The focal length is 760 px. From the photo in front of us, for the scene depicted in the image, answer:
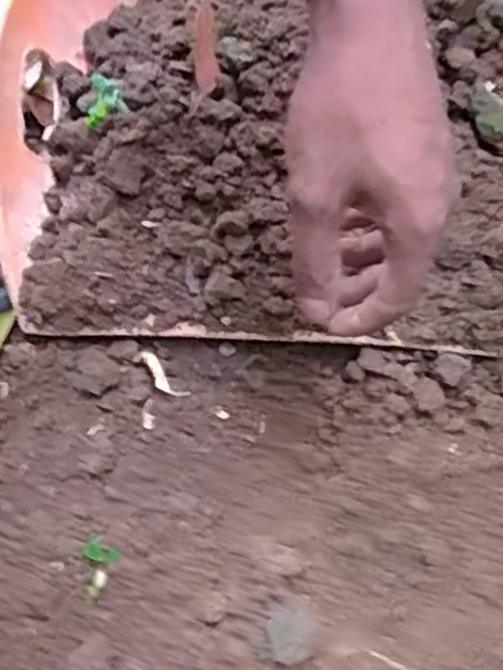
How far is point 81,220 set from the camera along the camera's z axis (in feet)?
1.745

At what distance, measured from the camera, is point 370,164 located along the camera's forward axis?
309mm

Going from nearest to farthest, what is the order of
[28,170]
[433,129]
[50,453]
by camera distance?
1. [433,129]
2. [50,453]
3. [28,170]

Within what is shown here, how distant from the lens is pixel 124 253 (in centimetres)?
52.5

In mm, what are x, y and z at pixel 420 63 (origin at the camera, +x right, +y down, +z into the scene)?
(67, -107, 304)

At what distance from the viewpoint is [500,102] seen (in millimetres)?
571

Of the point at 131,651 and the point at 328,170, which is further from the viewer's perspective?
the point at 131,651

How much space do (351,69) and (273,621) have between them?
1.014ft

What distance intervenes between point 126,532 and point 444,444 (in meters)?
0.224

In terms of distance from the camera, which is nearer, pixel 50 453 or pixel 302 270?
pixel 302 270

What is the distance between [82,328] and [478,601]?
1.035 ft

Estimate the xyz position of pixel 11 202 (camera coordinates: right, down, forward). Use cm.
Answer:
(-17.2, -9.5, 54.7)

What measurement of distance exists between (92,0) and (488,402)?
1.455 ft

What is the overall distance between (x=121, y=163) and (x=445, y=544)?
0.334 metres

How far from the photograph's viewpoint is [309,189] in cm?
31.6

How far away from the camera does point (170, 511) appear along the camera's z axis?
1.606 feet

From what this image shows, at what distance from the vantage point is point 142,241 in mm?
525

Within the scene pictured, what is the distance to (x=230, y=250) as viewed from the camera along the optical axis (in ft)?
1.704

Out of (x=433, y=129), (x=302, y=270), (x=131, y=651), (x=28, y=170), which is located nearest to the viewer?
(x=433, y=129)

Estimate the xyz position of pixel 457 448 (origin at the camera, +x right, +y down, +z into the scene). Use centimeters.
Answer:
(14.3, 7.9, 52.2)

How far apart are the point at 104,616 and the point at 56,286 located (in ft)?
0.706

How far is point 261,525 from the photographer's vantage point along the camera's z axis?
0.487 metres
